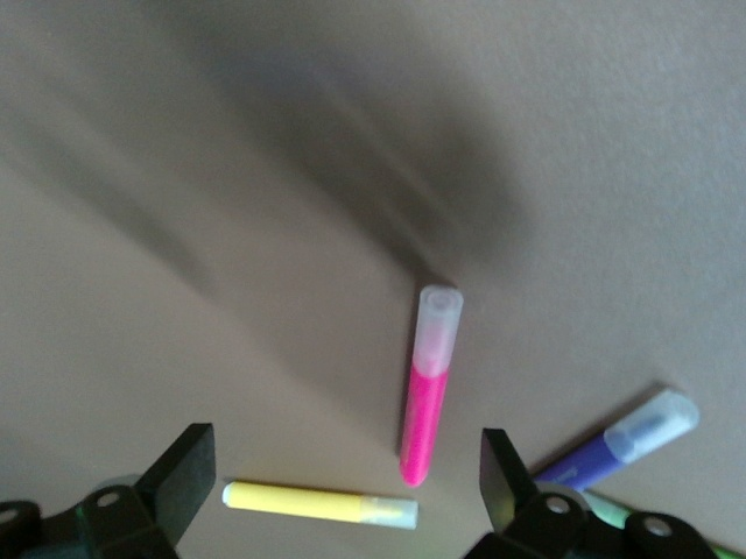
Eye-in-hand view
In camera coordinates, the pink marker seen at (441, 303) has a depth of 0.158 metres.
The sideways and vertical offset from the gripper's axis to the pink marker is 0.033 metres to the right and 0.056 metres up.
